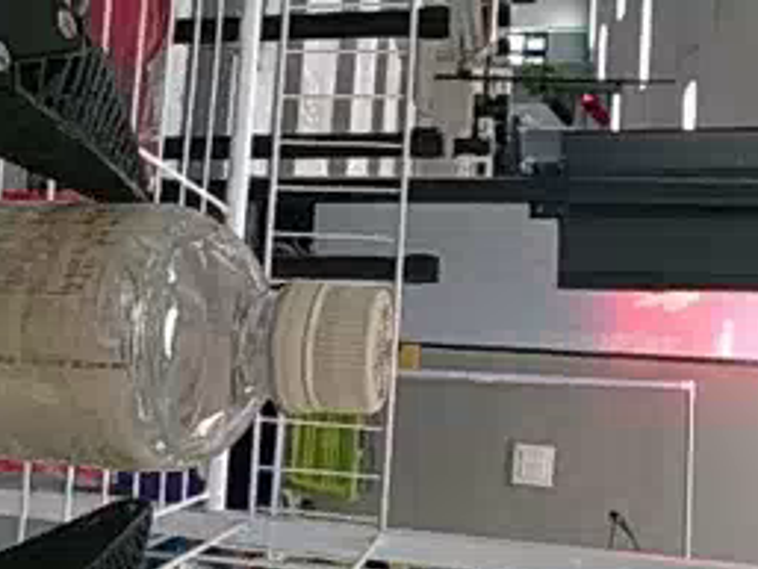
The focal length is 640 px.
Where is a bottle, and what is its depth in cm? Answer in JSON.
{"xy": [57, 331], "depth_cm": 12.7}
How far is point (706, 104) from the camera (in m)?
4.993
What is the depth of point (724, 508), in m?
1.806
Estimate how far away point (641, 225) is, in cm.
126.2
